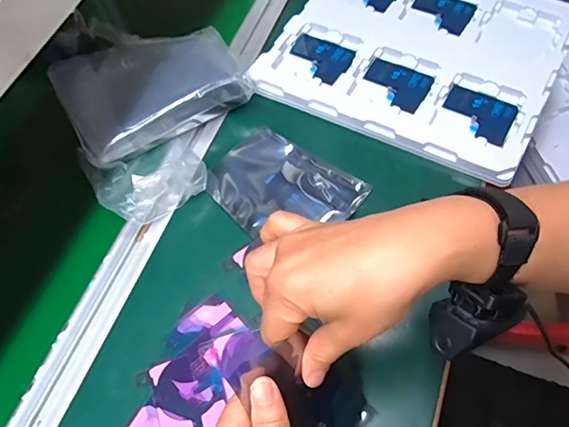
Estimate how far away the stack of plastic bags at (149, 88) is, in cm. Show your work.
Edge pixels: (70, 123), (229, 48)
True size ≈ 19.3 cm
Apparent size = √((229 − 70)² + (123 − 48)²) = 176 px
Focal length ≈ 450 px
Distance from the camera = focal length × true size ÷ apparent size = 450 × 19.3 ÷ 176 = 49.3 cm
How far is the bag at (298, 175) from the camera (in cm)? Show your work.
Edge pixels: (228, 151), (349, 218)
True size ≈ 14.3 cm
Apparent size = √((349 − 228)² + (218 − 151)²) = 138 px
Distance from the camera = focal length × true size ÷ apparent size = 450 × 14.3 ÷ 138 = 46.6 cm
